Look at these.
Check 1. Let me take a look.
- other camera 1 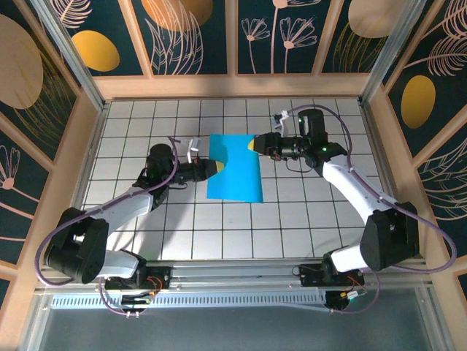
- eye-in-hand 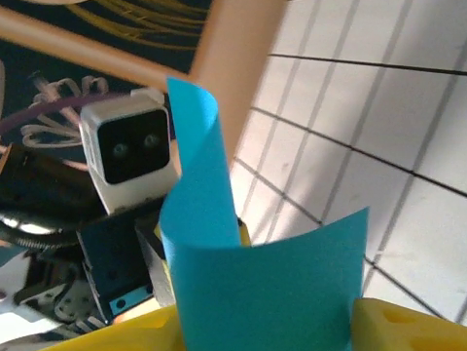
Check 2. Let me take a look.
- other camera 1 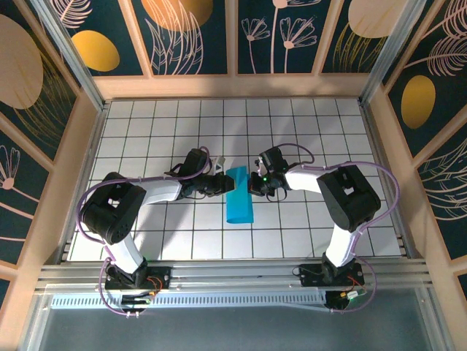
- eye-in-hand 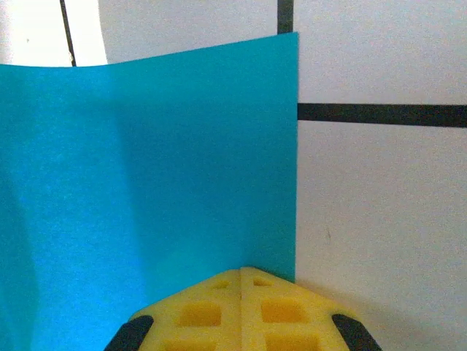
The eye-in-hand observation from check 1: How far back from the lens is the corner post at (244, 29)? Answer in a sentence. I'd say 0.737 meters.
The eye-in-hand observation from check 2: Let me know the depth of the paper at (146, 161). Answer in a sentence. The depth is 0.102 meters.
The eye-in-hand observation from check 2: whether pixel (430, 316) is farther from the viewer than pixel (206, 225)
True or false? False
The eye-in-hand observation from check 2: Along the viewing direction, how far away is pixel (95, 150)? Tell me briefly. Somewhere near 0.111 meters.
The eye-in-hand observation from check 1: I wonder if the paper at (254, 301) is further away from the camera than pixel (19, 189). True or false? False
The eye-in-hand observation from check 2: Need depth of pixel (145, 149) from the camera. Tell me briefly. 0.101 meters from the camera.
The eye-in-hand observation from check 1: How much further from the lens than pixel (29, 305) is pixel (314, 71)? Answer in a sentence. Pixel (314, 71) is farther by 0.234 meters.
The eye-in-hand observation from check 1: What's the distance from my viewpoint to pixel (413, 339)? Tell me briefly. Roughly 0.066 meters.
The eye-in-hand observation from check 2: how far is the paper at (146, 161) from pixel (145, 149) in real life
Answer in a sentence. The distance is about 0.004 meters.
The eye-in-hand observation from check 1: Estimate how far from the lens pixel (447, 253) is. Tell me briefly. Maybe 0.308 meters.
